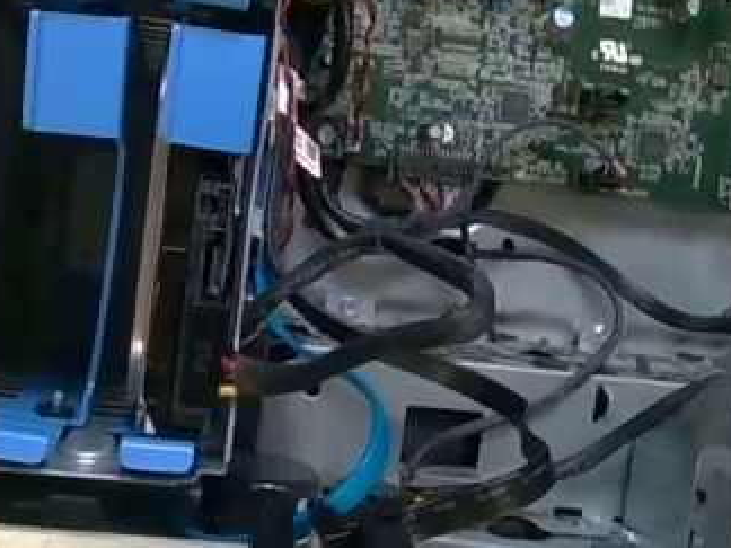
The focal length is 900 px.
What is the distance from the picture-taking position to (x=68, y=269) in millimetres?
323

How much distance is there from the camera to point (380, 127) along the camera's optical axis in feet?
1.12

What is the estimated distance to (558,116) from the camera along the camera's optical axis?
0.36 metres

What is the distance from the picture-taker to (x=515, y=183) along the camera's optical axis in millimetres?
364

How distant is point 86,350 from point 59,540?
0.15m

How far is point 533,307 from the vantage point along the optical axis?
374 millimetres

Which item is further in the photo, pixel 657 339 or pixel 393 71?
pixel 657 339

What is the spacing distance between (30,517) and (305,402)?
0.10 metres

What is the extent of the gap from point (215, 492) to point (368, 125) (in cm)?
17.6

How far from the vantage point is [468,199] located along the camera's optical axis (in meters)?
0.34

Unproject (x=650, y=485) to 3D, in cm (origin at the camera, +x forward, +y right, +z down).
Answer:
(27.1, 8.2, 6.2)

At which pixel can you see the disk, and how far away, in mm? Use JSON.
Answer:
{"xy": [208, 244], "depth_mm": 201}

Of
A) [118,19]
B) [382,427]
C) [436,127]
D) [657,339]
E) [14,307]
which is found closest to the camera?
[118,19]

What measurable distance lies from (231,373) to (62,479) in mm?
44

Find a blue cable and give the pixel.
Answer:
[377, 438]

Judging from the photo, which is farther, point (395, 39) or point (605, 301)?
point (605, 301)

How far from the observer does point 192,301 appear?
20.0cm

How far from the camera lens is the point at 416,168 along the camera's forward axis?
341mm

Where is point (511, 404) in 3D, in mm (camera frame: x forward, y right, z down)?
(264, 41, 38)
